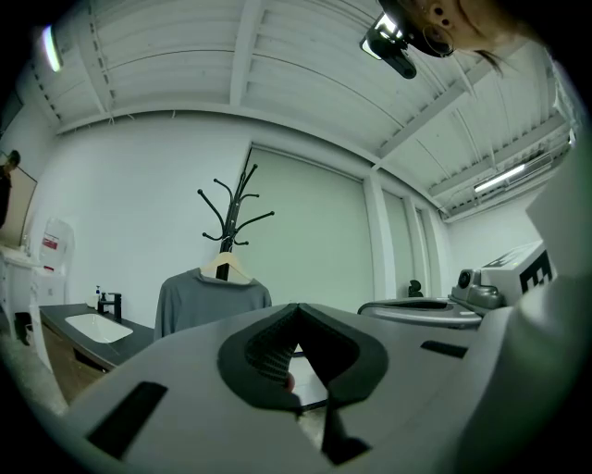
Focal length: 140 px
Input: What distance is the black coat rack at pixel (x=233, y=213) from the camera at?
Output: ~64 cm
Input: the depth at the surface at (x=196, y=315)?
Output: ~39 cm
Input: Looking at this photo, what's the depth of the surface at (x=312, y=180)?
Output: ~155 cm
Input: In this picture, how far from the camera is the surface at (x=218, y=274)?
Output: ~56 cm
